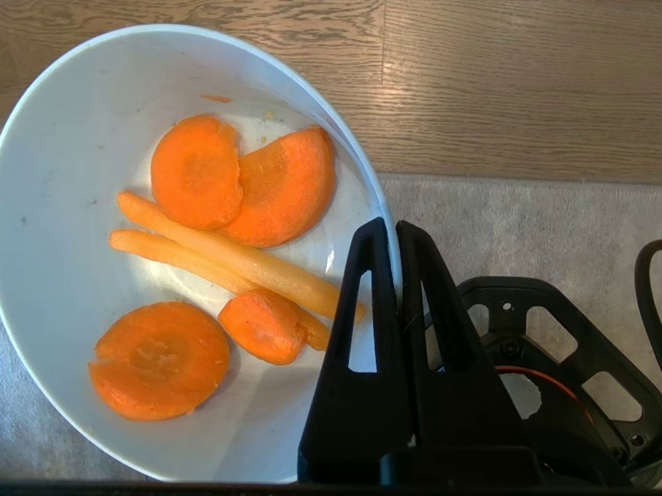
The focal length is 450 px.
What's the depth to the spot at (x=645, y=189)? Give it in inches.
27.2
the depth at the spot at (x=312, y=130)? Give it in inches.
5.4
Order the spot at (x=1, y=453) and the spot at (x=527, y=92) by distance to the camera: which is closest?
spot at (x=527, y=92)
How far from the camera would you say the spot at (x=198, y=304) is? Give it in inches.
6.5
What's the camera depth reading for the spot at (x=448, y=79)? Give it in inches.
27.9
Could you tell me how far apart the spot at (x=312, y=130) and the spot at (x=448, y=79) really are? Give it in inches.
25.6
